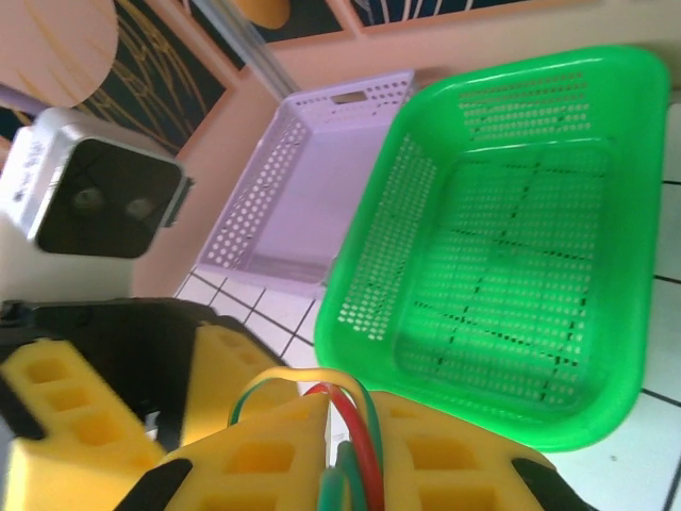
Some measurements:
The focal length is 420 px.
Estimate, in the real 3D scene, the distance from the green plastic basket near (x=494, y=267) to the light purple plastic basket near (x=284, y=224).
around 350 millimetres

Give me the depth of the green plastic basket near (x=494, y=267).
around 447 millimetres

